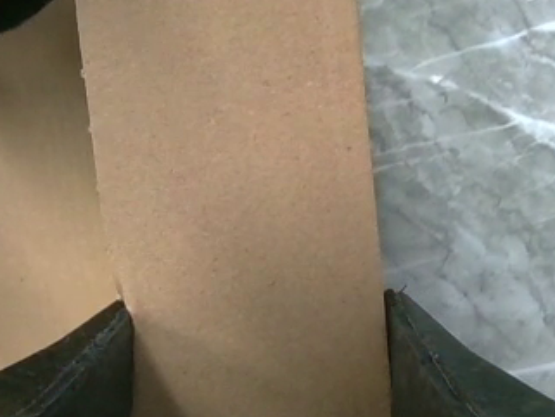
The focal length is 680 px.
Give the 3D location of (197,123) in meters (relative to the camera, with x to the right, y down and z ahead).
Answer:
(-0.014, -0.015, 0.120)

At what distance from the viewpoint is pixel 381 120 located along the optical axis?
0.21m

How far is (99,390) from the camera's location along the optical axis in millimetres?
101

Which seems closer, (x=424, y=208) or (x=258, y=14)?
(x=258, y=14)

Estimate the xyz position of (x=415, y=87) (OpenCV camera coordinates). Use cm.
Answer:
(4.3, -3.8, 21.2)

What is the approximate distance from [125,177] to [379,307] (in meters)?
0.05

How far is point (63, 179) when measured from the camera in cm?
21.5

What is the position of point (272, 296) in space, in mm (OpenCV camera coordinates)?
(-1, 16, 124)

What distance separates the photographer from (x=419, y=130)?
213 mm

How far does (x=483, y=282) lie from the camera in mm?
218

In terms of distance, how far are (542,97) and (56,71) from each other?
0.494ft

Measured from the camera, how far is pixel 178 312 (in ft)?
0.40

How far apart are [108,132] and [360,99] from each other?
4.5 cm

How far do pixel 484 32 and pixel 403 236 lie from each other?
68 millimetres

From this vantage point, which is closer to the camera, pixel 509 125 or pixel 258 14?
pixel 258 14

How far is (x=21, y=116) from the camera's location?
21.4 centimetres

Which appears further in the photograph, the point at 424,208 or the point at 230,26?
the point at 424,208

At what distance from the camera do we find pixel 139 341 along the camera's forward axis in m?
0.12

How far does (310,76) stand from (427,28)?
0.10m

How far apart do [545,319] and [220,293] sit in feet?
0.45

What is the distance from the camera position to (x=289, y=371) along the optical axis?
0.13 metres
